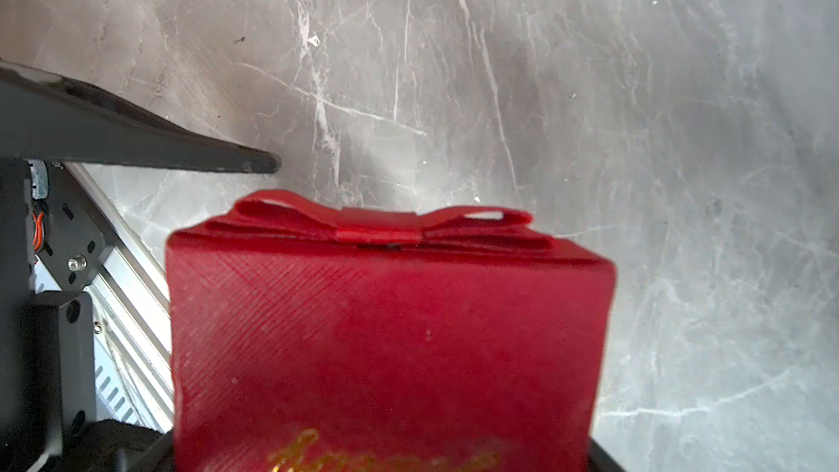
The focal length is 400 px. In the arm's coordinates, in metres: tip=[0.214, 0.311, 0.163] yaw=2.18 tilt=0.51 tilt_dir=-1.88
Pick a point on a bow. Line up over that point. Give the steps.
Bow: pixel (385, 223)
Where the gripper would land: (376, 439)
Error right in the picture ≈ 0.005 m
Error up in the picture ≈ 0.050 m
Picture right, in the arm's axes = (cos(yaw), sin(yaw)) = (cos(2.18), sin(2.18)) = (-0.572, 0.820)
Picture up, in the arm's axes = (-sin(yaw), cos(yaw)) = (-0.820, -0.572)
Move = error right * picture right + error up * picture up = 0.005 * (-0.572, 0.820) + 0.050 * (-0.820, -0.572) = (-0.044, -0.025) m
New position = tip + move = (0.214, 0.311) + (-0.044, -0.025) = (0.170, 0.286) m
Distance to move = sqrt((-0.044)^2 + (-0.025)^2) = 0.051 m
Already lined up (within 0.02 m)? 0.051 >= 0.02, so no
